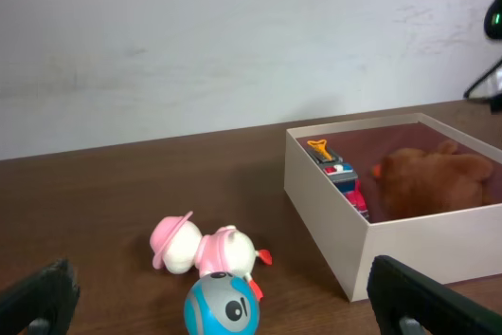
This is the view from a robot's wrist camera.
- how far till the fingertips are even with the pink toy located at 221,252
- approx. 14.9 cm
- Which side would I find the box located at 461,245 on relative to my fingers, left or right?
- right
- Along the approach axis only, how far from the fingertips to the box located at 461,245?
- approx. 13.0 cm
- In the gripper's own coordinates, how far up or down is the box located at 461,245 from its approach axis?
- 10.1 cm down
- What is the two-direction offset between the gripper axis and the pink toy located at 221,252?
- 0.4 cm left, then 12.6 cm down
